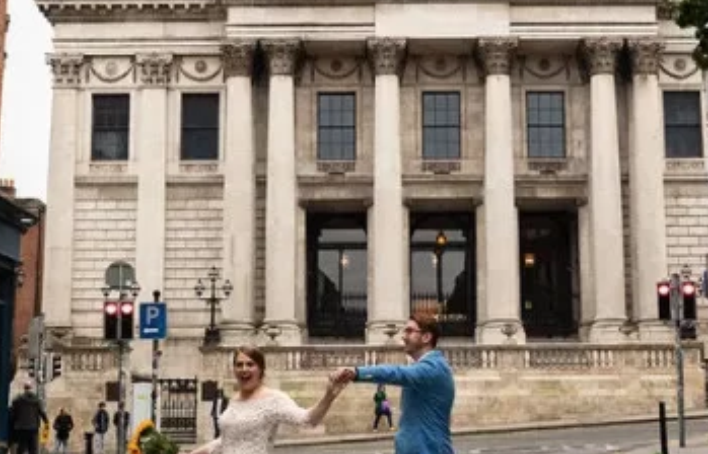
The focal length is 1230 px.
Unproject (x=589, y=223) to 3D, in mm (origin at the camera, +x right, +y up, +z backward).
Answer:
(9157, 119, -47623)

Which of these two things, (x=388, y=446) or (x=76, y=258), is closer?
(x=388, y=446)

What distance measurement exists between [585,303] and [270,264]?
12.3 metres

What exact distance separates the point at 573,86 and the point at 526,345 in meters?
12.4

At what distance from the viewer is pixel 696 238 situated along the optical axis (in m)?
48.7

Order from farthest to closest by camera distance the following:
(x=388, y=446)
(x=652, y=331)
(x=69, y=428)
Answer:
1. (x=652, y=331)
2. (x=69, y=428)
3. (x=388, y=446)

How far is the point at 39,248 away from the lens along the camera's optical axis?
65226 millimetres

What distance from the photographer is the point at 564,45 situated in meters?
48.5

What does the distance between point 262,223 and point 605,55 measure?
1502 centimetres

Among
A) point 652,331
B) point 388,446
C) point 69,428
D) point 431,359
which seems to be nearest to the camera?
point 431,359

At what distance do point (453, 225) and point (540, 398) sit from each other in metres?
10.8

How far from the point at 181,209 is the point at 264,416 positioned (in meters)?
42.5

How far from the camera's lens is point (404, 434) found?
7776 millimetres

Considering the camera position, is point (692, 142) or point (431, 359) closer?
point (431, 359)

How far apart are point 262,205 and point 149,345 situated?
277 inches

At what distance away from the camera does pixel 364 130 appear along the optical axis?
49.4 metres

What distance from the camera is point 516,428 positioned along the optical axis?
3613 centimetres

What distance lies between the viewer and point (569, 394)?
4112 centimetres

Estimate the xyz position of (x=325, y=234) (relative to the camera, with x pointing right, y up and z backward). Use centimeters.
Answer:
(-115, -29, -5019)

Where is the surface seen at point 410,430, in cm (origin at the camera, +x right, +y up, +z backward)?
(36, -129, -776)

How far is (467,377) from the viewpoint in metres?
41.4

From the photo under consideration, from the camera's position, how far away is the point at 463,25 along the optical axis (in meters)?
47.8
